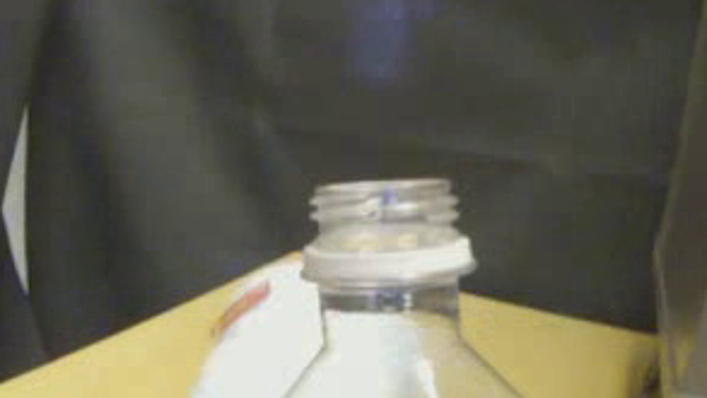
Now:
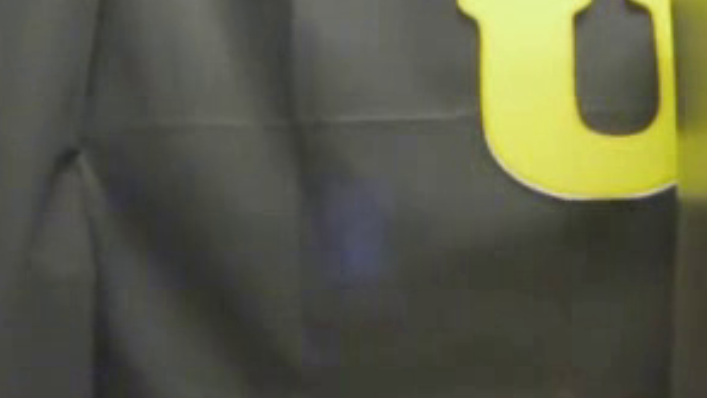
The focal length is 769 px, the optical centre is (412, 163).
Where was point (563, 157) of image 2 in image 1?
out of view
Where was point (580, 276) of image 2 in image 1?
[593, 15]
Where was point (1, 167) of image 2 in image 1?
out of view
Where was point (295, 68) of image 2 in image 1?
out of view
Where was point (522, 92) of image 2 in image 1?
out of view
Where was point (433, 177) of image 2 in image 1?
out of view
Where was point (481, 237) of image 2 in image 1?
out of view
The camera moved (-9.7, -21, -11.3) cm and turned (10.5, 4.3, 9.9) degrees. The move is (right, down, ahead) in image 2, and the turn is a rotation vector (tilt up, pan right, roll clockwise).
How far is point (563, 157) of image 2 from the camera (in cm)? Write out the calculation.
Same point in image 1: out of view, so can't triangulate
Depth ≈ 92.4 cm
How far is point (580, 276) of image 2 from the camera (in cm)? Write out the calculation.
Same point in image 1: (593, 15)
Lens distortion: too large to triangulate
Depth ≈ 91.3 cm
